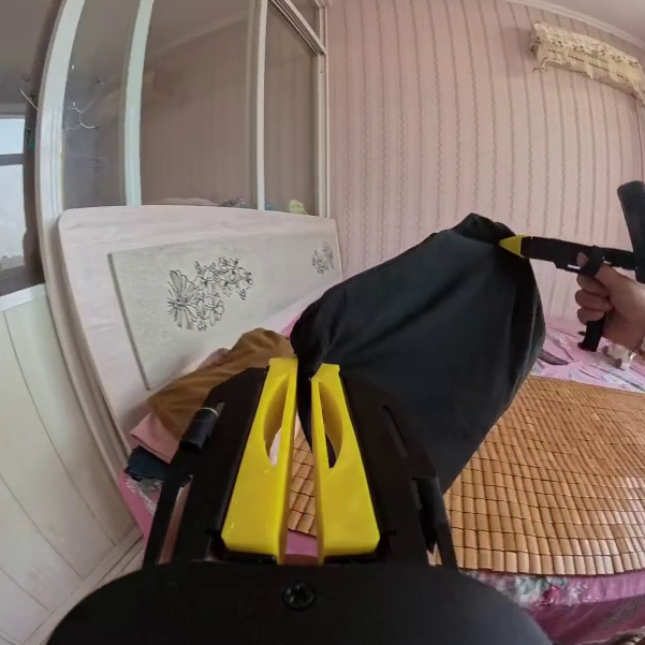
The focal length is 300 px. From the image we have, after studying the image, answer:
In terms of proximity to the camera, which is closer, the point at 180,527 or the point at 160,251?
the point at 180,527

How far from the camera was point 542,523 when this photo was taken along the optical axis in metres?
0.410

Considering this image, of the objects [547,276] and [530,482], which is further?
[547,276]

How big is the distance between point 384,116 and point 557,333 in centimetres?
176.4

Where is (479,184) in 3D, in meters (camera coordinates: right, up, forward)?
(1.043, 0.945, 1.777)

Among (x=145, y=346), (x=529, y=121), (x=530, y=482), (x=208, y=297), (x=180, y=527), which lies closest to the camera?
(x=180, y=527)

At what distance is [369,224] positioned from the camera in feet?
6.865

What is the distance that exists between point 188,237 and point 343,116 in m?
1.738

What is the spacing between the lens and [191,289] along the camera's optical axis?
31.28 inches

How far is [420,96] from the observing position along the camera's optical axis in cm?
169.8

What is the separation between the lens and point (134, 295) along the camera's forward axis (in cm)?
62.1

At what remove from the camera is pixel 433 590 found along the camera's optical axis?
4.0cm

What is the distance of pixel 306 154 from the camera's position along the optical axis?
2003 mm

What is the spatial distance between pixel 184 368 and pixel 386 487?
805 mm

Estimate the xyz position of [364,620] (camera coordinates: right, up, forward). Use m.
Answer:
(0.008, -0.051, 0.036)

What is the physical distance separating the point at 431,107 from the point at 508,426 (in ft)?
6.610

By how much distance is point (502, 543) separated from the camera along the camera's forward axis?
0.386 meters

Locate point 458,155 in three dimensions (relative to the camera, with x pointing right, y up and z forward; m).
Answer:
(0.907, 1.135, 1.759)

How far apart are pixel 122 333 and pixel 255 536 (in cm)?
69.8

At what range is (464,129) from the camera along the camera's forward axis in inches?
66.48

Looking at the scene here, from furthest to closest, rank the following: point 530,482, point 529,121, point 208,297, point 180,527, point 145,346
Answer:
point 529,121 > point 208,297 > point 145,346 > point 530,482 > point 180,527

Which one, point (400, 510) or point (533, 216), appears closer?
point (400, 510)

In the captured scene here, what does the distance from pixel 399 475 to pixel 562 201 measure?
2408 millimetres
